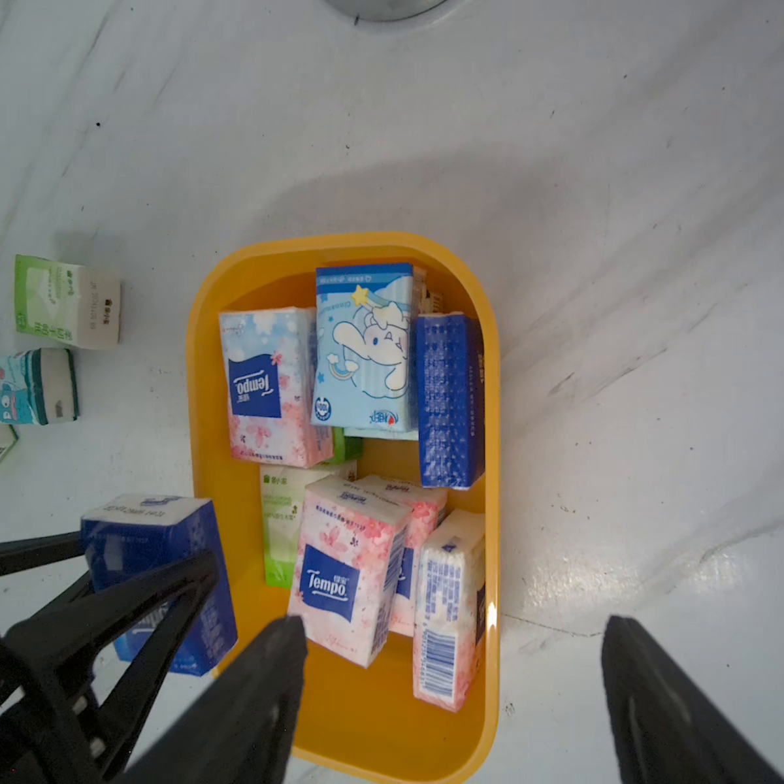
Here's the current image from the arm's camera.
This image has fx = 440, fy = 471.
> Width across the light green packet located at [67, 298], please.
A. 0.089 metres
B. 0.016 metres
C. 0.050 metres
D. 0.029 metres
C
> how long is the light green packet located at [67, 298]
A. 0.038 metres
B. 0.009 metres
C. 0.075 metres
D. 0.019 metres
C
